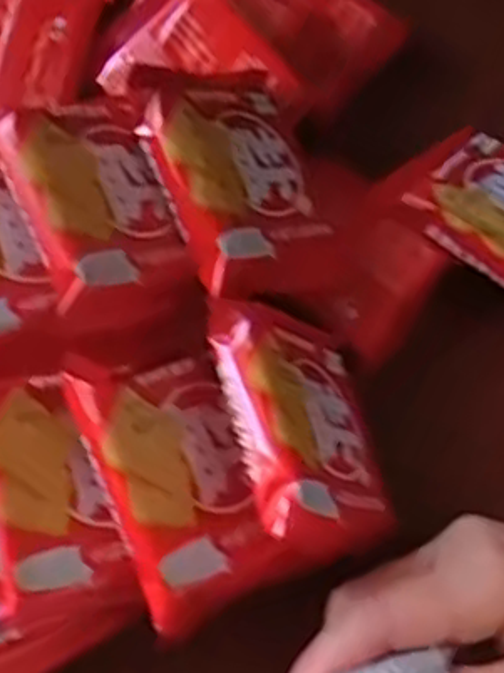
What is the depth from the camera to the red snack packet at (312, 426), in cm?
33.6
